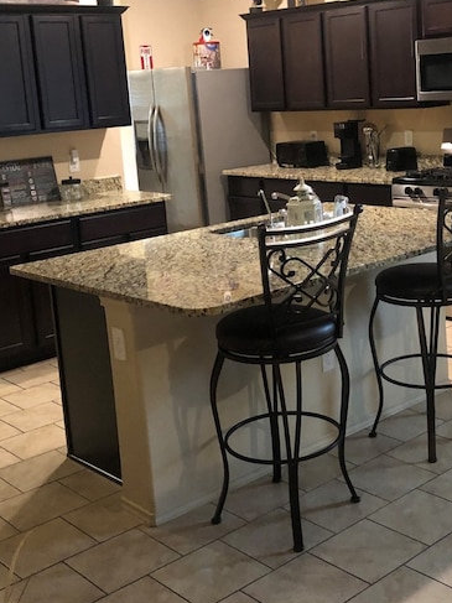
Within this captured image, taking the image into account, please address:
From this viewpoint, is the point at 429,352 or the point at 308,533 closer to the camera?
the point at 308,533

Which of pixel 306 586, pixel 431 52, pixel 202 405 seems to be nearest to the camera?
pixel 306 586

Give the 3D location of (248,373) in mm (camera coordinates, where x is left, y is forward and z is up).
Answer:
(-90, 3399, -280)

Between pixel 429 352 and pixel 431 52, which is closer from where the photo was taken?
pixel 429 352

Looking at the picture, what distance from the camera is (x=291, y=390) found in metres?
3.55

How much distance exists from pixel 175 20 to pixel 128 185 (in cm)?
206

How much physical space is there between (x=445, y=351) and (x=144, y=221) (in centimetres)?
225

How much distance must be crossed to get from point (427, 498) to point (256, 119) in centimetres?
445

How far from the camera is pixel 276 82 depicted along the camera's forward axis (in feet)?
21.7

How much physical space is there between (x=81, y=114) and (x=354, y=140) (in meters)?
2.07

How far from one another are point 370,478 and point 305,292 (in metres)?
0.93

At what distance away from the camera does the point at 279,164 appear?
6738 millimetres

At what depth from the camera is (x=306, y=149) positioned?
6504mm

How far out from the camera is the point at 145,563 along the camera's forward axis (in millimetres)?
2967

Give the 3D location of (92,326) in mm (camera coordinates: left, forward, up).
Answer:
(529, 3454, -94)

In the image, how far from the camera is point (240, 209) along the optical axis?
6.72 m

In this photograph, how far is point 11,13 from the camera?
506 centimetres

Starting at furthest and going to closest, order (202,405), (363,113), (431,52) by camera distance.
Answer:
(363,113) > (431,52) > (202,405)

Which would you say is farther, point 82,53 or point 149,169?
point 149,169

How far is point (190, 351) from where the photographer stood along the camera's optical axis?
321 centimetres

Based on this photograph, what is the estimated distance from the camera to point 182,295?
9.23 feet

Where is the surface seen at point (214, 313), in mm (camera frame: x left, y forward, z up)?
(33, 2641, -36)

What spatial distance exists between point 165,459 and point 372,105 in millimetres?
3628
